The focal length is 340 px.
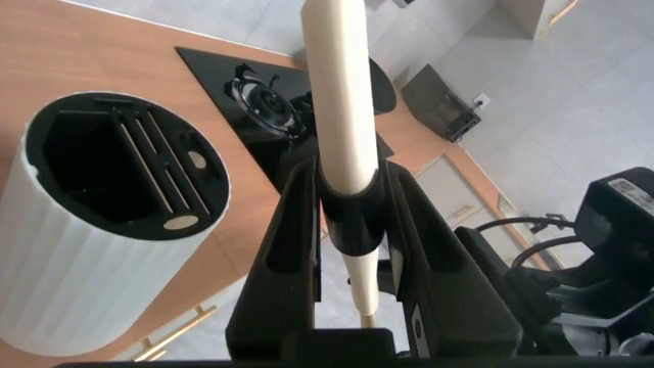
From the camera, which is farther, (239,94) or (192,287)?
(239,94)

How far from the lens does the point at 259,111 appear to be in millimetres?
816

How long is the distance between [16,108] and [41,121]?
290 mm

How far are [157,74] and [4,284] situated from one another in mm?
492

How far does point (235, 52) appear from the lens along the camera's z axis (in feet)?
3.09

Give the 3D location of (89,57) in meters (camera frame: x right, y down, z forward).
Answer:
(-0.393, -0.216, 0.542)

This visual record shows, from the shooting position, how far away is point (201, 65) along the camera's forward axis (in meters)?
0.77

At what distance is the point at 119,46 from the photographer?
610 millimetres

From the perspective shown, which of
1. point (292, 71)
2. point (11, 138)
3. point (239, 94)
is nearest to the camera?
point (11, 138)

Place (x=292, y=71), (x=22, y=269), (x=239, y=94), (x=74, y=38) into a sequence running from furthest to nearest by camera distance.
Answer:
(x=292, y=71) > (x=239, y=94) > (x=74, y=38) > (x=22, y=269)

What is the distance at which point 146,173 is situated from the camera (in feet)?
0.77

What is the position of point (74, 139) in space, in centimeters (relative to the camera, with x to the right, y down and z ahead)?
(-17.9, -3.4, 23.2)

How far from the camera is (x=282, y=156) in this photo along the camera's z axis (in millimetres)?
777

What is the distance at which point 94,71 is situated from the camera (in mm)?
532

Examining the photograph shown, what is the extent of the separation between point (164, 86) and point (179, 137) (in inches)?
17.17

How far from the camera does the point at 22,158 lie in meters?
0.20

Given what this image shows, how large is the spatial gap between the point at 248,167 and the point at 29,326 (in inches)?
17.20

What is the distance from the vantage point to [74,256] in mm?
225

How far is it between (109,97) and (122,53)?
1.496 feet

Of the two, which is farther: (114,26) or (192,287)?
(114,26)

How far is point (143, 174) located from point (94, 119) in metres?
0.05

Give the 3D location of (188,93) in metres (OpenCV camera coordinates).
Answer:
(-0.281, -0.193, 0.673)

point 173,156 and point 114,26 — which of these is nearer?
point 173,156
